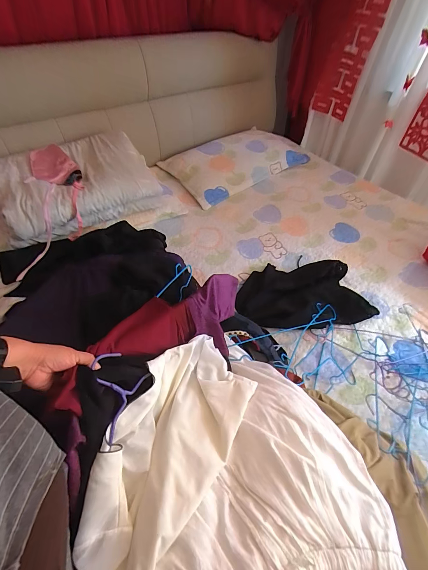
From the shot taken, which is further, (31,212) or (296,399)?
(31,212)

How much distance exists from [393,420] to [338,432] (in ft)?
0.860

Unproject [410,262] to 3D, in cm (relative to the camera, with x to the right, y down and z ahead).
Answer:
(79.8, -9.3, 113.4)

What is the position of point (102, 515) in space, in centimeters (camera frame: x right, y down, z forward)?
(-18.0, 37.0, 45.0)

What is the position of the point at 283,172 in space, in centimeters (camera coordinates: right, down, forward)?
(39.2, -63.5, 157.4)

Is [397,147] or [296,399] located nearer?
[296,399]

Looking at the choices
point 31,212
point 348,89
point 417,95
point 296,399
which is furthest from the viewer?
point 348,89

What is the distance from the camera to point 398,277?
1080 millimetres

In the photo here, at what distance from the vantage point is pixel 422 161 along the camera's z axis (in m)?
1.449

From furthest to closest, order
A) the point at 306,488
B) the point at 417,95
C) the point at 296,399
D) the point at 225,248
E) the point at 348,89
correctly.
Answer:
the point at 348,89 > the point at 417,95 > the point at 225,248 > the point at 296,399 > the point at 306,488

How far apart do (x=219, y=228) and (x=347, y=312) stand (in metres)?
0.642

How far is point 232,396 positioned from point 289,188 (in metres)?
1.200

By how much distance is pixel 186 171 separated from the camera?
4.654 ft

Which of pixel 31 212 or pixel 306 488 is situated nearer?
pixel 306 488

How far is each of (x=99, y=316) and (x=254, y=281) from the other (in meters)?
0.559

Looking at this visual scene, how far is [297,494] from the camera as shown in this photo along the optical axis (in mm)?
498

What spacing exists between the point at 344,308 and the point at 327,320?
0.085 meters

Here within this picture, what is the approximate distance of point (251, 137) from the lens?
162.4 cm

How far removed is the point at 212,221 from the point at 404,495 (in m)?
1.100

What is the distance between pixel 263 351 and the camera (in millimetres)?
809

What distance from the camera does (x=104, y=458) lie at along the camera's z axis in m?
0.472

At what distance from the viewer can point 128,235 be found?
104.1 centimetres

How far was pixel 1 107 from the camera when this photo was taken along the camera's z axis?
1.178 m
